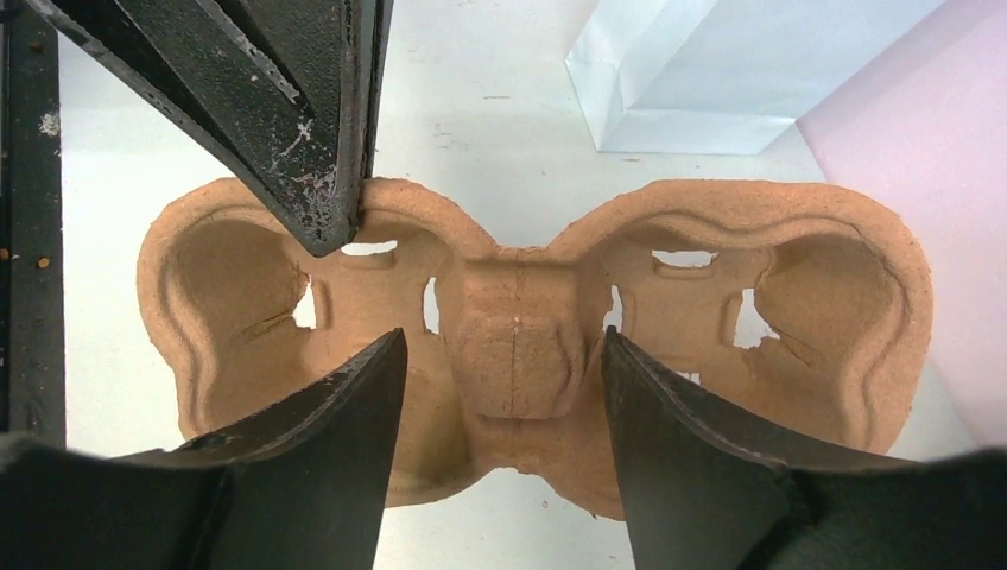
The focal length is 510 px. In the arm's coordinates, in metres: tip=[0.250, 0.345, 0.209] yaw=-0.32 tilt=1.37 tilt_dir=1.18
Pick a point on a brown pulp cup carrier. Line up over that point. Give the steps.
Brown pulp cup carrier: at (219, 329)
Going straight down, the gripper lands at: (502, 343)
Gap right in the image: about -0.080 m
Gap up in the image: about 0.005 m
Image right, in the arm's axes = (cos(yaw), sin(yaw)) = (cos(-0.32), sin(-0.32)) = (0.949, -0.315)
Image up, in the arm's axes = (-sin(yaw), cos(yaw)) = (0.315, 0.949)
Move = gap right * image right + gap up * image up = -0.080 * (0.949, -0.315) + 0.005 * (0.315, 0.949) = (-0.074, 0.030) m
New position = tip + move = (0.250, 0.345) + (-0.074, 0.030) = (0.176, 0.375) m
Distance to move = sqrt((-0.074)^2 + 0.030^2) = 0.080 m
Lined up before the move (within 0.02 m)? 0.080 >= 0.02, so no
